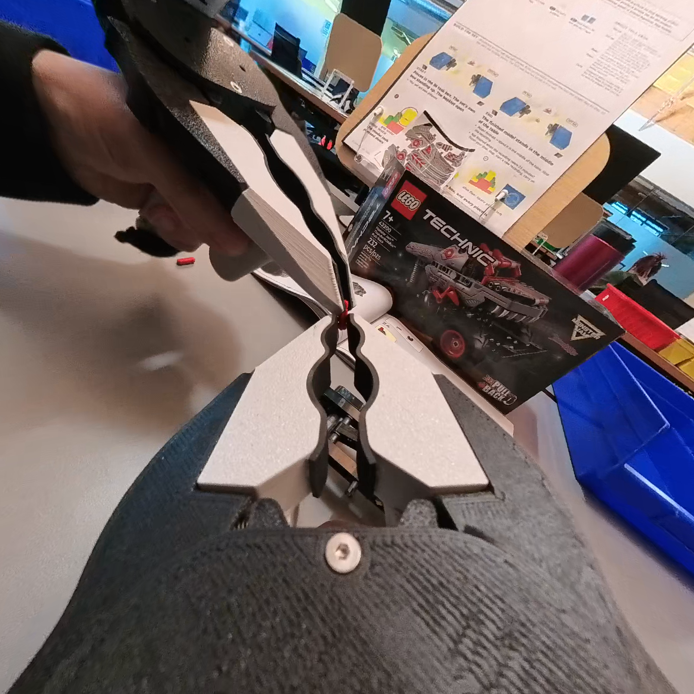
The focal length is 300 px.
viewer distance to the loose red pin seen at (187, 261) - 10 in.
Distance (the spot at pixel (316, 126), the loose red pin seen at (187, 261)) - 85 in.
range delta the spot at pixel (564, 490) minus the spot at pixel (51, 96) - 7 in.
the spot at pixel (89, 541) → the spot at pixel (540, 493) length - 6 in.
